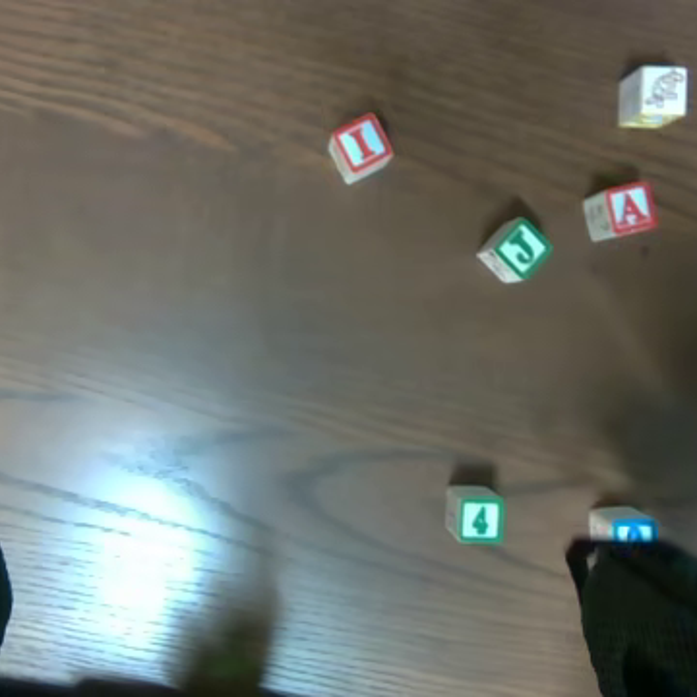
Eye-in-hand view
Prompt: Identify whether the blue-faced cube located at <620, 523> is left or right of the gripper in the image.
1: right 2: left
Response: 1

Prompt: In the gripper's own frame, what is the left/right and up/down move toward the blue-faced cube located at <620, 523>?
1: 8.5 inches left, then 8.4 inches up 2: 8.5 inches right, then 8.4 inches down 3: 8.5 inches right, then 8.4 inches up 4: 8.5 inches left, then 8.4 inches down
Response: 2

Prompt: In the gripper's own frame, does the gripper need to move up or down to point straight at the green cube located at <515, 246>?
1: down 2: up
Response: 1

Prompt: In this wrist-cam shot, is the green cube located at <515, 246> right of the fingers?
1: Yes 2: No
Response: 1

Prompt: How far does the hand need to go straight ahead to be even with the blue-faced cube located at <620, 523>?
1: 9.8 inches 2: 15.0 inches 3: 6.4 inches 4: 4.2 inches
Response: 1

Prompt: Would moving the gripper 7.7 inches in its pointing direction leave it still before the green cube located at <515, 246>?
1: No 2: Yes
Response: 2

